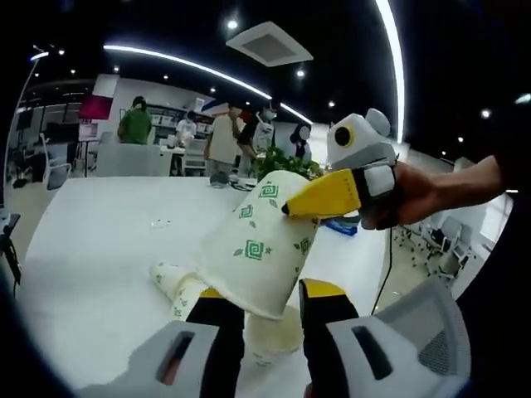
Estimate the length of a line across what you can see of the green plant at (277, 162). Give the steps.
Actual size ≈ 31.8 cm
Edges: (254, 163), (316, 162)
Size in the image = sqrt((316 - 254)^2 + (163 - 162)^2) = 62 px
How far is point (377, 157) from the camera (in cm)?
16.6
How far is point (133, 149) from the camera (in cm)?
79.2
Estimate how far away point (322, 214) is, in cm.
9.6
